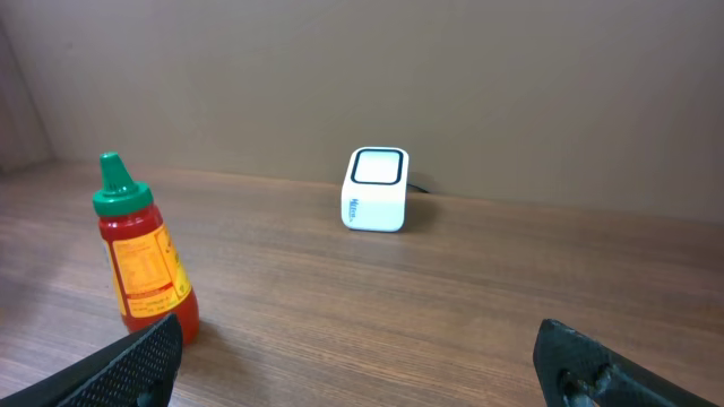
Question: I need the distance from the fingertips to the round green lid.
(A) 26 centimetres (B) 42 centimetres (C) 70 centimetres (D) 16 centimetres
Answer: A

